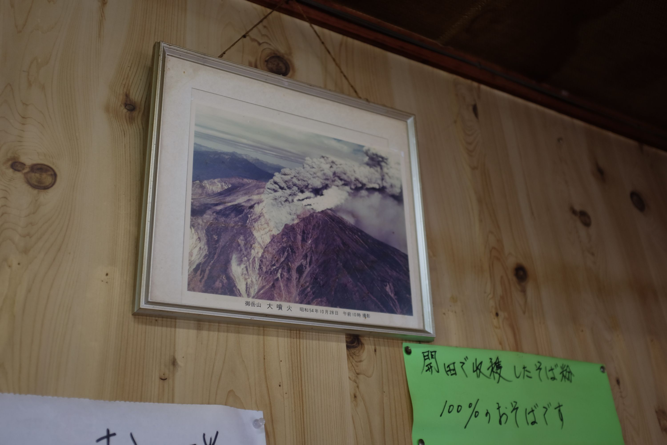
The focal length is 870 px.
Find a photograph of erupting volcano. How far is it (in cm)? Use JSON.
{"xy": [296, 216], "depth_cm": 127.8}
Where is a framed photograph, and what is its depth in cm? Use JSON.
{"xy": [279, 205], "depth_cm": 127.2}
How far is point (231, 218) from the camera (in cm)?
122.6
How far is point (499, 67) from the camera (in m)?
1.669
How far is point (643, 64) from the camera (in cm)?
167.2
